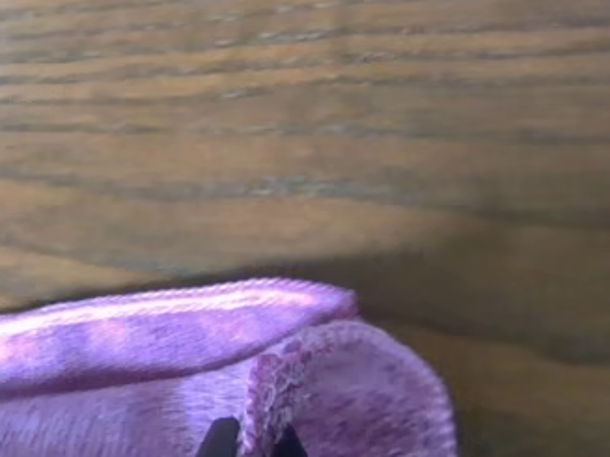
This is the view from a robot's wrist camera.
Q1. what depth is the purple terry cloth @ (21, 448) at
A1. It's about 125 mm away.

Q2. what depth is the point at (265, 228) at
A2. It's about 138 mm away.

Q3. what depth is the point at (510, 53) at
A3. It's about 132 mm away.

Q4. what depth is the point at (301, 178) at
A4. It's about 138 mm away.

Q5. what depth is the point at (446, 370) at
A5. It's about 124 mm away.

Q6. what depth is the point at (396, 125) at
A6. It's about 135 mm away.

